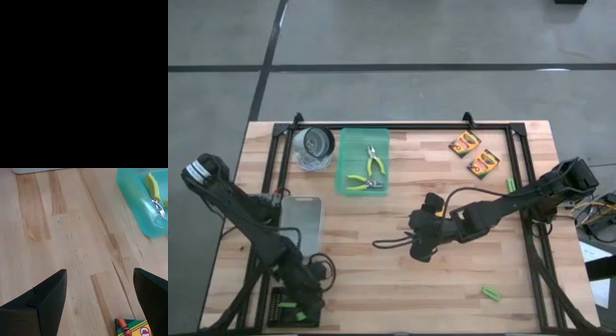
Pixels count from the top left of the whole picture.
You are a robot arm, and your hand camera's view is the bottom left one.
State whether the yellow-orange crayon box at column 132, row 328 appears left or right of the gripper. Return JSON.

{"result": "right"}

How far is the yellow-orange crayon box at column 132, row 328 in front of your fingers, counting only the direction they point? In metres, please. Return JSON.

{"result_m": 0.060}

